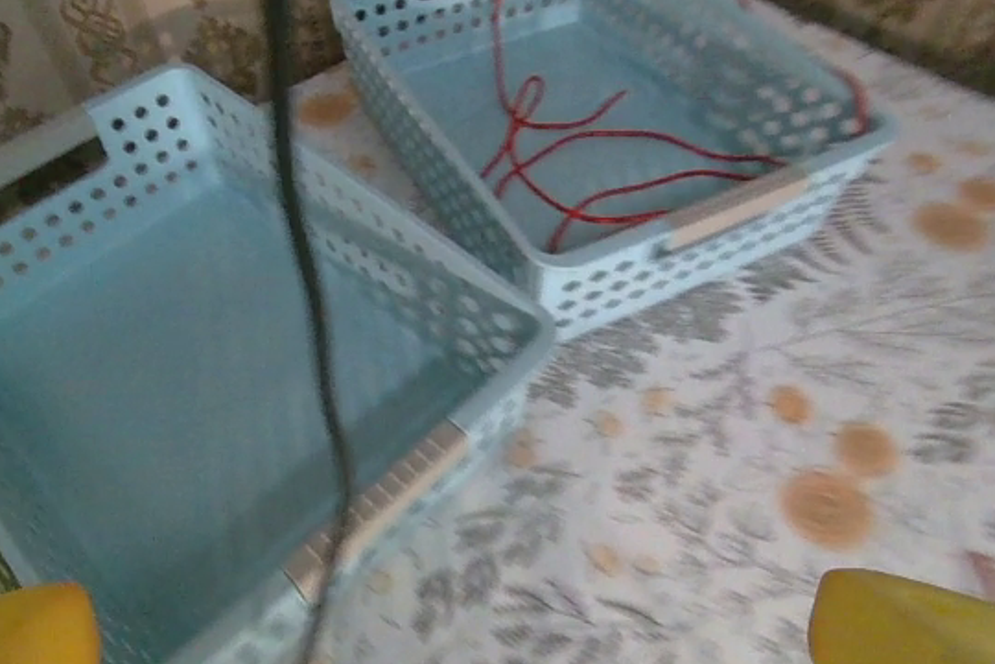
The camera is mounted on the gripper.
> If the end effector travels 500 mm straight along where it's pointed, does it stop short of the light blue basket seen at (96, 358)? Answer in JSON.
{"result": false}
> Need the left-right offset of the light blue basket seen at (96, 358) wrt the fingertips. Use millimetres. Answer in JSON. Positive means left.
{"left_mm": 190}
